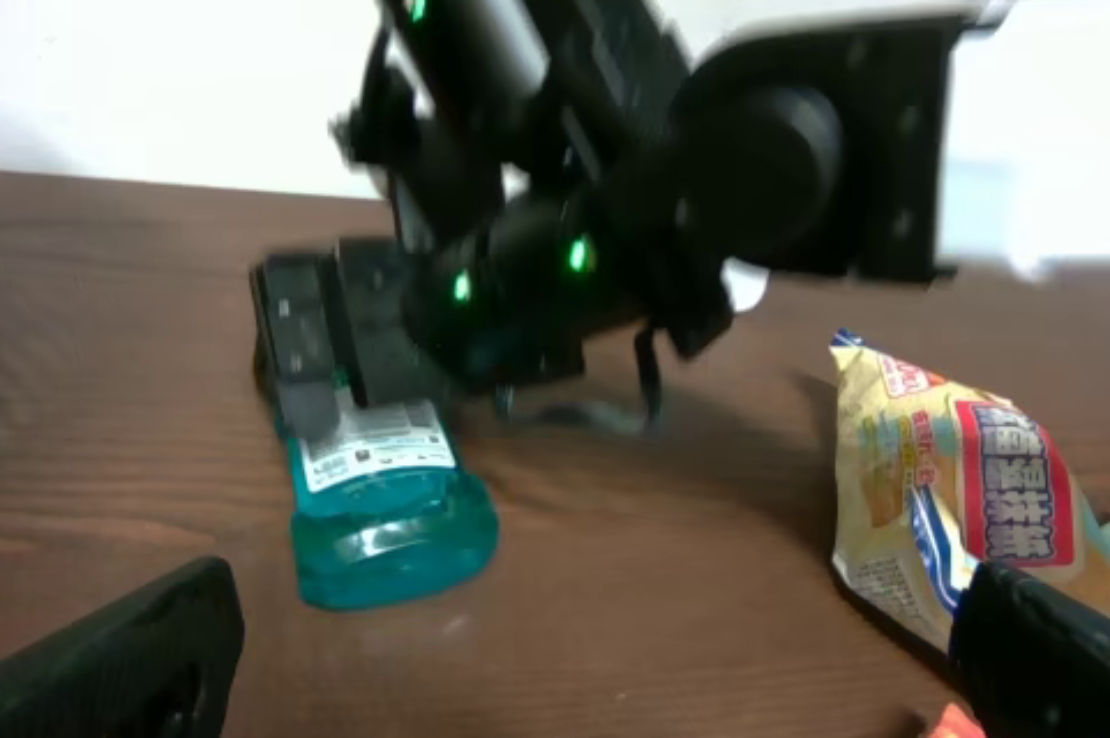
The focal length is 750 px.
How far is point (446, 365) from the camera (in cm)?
27.8
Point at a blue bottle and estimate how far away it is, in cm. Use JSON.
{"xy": [395, 517], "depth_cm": 27.2}
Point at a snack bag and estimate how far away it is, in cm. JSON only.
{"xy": [965, 478], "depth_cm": 32.9}
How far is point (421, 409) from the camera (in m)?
0.302
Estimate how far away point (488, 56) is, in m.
0.209
